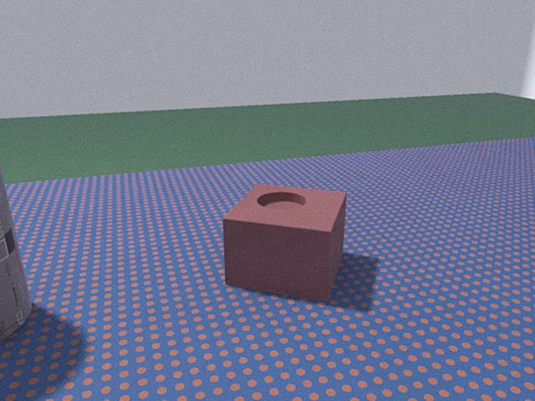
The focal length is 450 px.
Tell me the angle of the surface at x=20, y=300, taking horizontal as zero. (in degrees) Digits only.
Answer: 90
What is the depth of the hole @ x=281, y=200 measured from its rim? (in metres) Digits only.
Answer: 0.007
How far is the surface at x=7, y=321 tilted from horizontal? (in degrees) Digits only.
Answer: 90
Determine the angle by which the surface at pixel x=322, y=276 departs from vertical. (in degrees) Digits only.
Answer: 0
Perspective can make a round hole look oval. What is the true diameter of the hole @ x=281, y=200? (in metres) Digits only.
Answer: 0.035
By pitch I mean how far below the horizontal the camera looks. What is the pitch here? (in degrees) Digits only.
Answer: 21
